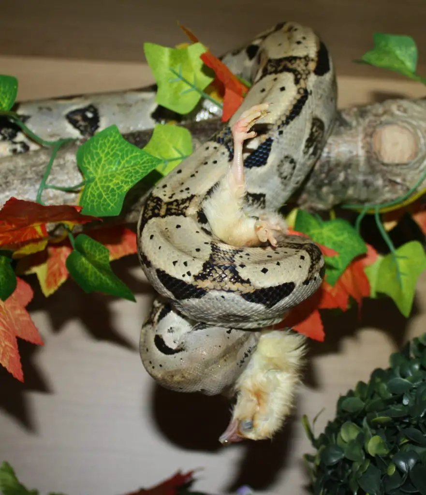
Question: Find the true width of the green leaf at pixel (110, 170). No need to be exact. Write numbers in words.
Answer: Forty-six millimetres

